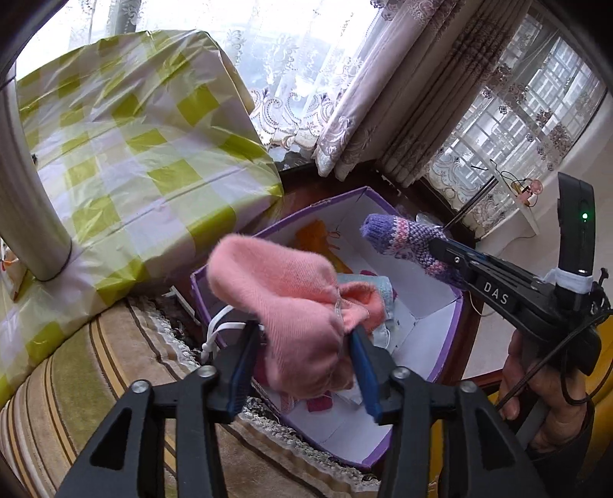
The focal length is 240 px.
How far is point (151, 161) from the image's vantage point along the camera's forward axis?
0.25 m

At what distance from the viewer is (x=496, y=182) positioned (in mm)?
1018

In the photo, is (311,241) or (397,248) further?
(311,241)

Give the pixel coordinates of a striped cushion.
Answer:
(84, 375)

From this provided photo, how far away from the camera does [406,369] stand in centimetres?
7.3

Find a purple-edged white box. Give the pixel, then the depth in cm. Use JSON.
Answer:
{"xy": [429, 337], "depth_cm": 31.2}

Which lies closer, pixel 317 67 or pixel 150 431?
pixel 150 431

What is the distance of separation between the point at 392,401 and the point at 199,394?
62 millimetres

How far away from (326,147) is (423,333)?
1082 millimetres

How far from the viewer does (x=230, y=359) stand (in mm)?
83

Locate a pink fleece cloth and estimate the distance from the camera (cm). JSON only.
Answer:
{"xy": [284, 303], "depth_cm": 10.0}

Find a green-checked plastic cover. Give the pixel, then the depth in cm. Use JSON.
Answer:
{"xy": [134, 153], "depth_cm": 24.4}

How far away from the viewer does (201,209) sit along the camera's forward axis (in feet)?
0.78

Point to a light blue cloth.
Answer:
(383,291)

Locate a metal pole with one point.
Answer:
(23, 199)

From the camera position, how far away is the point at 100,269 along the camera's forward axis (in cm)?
16.3

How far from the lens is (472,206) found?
1219 mm

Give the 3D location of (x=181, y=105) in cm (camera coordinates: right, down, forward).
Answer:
(-18.6, -24.5, 26.8)

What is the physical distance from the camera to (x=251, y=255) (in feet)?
0.36

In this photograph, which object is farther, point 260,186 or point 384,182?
point 384,182

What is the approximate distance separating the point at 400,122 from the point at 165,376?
69.41 inches

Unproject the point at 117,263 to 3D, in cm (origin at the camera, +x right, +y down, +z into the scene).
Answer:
(-17.4, -0.1, 17.3)

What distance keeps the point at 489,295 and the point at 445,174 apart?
1941 millimetres
